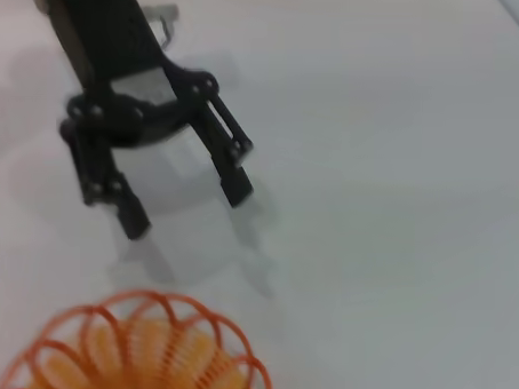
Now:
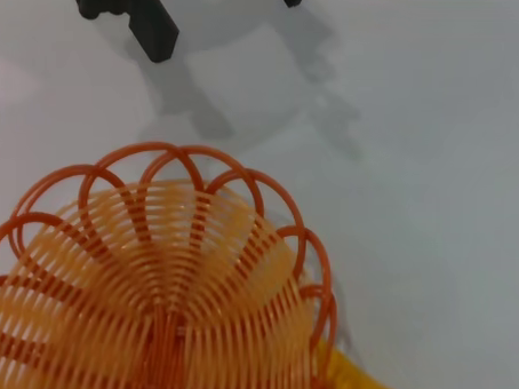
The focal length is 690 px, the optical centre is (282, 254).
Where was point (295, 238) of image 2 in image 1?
[246, 365]
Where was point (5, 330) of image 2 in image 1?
out of view
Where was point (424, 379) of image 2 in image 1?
out of view
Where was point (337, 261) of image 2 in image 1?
[278, 388]
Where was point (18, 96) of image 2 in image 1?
[33, 242]
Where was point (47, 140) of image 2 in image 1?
[55, 278]
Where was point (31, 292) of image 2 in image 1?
out of view
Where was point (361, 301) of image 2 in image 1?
out of view
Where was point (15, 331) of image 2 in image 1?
out of view
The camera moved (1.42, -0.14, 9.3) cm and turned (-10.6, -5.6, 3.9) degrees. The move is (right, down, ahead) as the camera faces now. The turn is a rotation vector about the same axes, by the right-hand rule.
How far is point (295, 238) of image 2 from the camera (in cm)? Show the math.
Match in image 1: (246, 365)
Lens distortion: small
With the camera's turn undone = (246, 365) rotated by (10.6, 5.6, -3.9) degrees = (317, 236)
Disparity in x = 317 - 295 = 22 px
Pixels from centre = 317 - 282 = 35 px
Depth = (focal length * move right - pixels from centre * move ahead) / disparity = (690 * 1.42 - 35 * 9.3) / 22 = (979.8 - 325.5) / 22 = 654.3 / 22 = 29.7 cm
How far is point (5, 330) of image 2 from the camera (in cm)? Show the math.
Match in image 1: out of view, so can't triangulate
Estimated depth: about 25.4 cm
